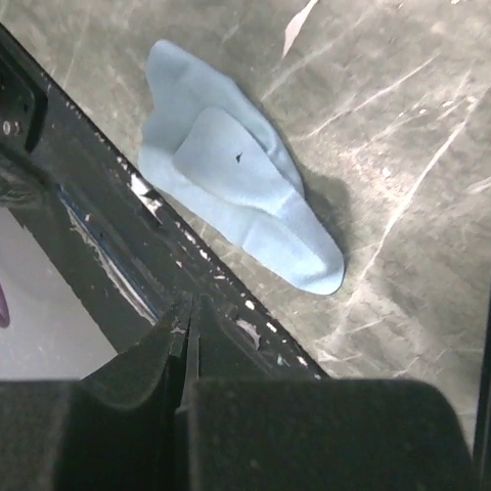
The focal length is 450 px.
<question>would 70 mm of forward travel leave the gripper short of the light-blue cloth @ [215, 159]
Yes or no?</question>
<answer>Yes</answer>
